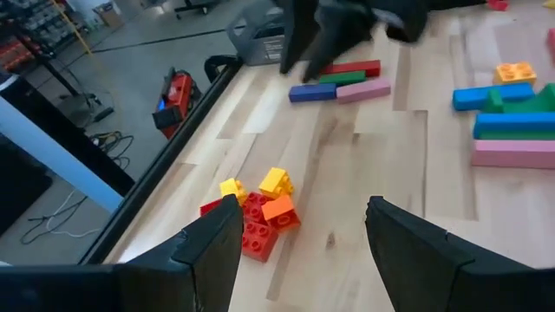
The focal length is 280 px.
With respect to the yellow cube near (231, 185), the green block near (345, 78) is positioned to the right in the frame.
Sliding the small yellow block near (517, 73) over to the yellow cube near (231, 185) would move it in the image in this vertical direction: down.
As viewed by the camera, the gripper fingers sit, relative to the small yellow block near (517, 73), on the left.
Vertical direction of the green block near (345, 78) from the yellow cube near (231, 185) in the frame: up
